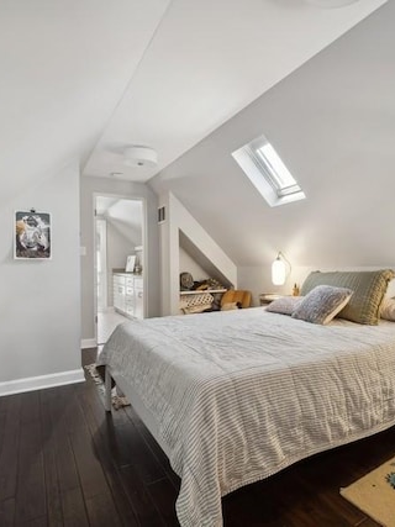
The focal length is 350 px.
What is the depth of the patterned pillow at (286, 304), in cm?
318.2
